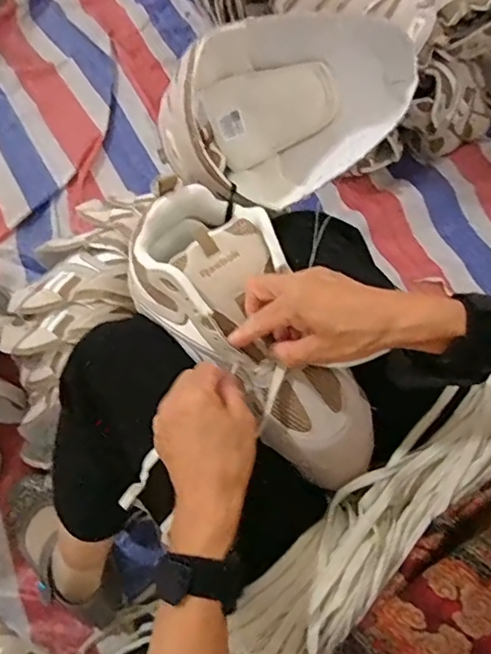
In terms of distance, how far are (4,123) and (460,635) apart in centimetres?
112.6

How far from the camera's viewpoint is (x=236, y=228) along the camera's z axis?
0.429m

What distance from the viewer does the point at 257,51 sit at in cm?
50.4

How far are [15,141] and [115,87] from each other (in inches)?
9.13

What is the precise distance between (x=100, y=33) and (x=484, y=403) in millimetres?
1134

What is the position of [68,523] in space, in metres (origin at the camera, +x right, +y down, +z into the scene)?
(-0.181, 0.203, 0.546)

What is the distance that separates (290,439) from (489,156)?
2.673 ft

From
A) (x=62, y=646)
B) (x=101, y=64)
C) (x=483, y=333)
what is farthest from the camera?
(x=101, y=64)

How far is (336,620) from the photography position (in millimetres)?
367

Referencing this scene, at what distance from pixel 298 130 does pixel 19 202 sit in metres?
0.621

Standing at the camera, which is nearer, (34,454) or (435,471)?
(435,471)

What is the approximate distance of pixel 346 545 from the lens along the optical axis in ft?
1.320

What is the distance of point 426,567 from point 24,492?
1.832 feet

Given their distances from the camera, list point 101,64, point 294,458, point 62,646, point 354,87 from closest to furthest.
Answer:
point 294,458 < point 354,87 < point 62,646 < point 101,64

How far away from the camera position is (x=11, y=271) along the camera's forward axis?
35.91 inches

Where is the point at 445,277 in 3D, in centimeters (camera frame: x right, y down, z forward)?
(34.2, -8.4, 90.1)

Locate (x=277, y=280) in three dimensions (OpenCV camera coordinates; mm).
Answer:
(24, -34, 390)

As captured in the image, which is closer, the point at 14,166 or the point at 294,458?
the point at 294,458

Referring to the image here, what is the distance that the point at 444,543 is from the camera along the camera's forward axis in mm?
353

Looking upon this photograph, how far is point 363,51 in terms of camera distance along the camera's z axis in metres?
0.529

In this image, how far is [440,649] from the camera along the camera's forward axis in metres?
0.288

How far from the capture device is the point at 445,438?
0.423 metres

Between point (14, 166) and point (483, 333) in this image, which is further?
point (14, 166)
